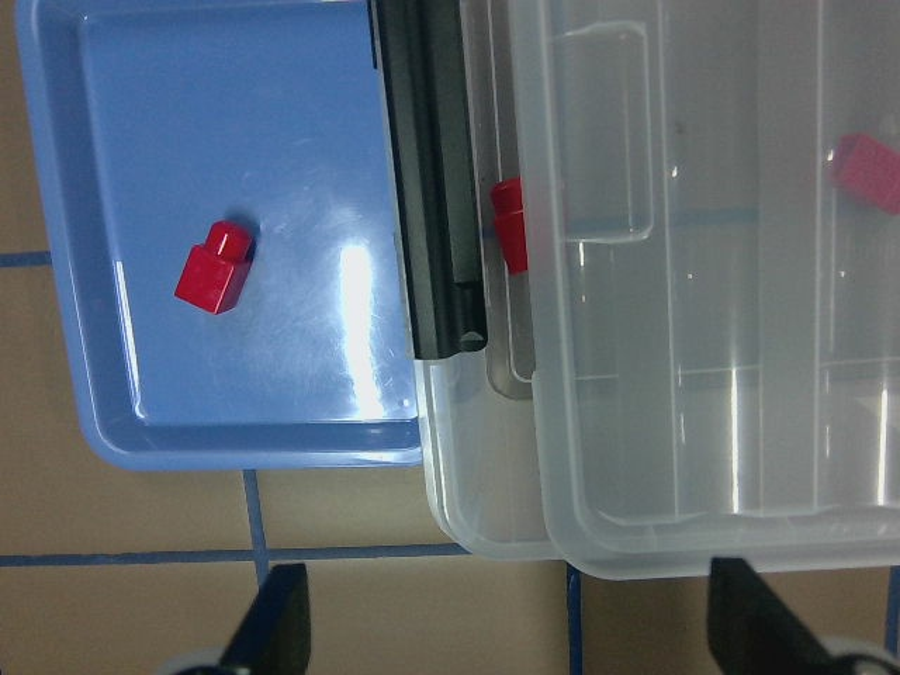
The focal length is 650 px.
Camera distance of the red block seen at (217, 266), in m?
0.423 m

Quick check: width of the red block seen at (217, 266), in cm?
3.8 cm

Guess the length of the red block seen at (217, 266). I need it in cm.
5.9 cm

